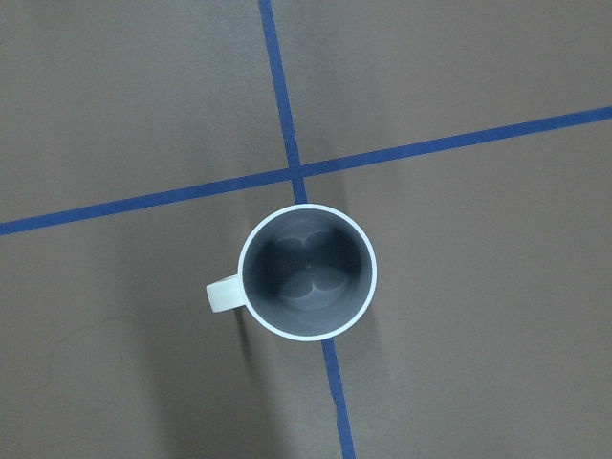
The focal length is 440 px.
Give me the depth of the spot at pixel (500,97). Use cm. 36.6 cm
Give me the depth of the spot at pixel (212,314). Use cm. 36.4 cm
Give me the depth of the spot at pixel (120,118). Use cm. 36.8 cm
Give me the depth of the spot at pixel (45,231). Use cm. 36.7 cm
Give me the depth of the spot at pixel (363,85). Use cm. 36.7 cm
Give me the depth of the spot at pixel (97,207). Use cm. 36.7 cm
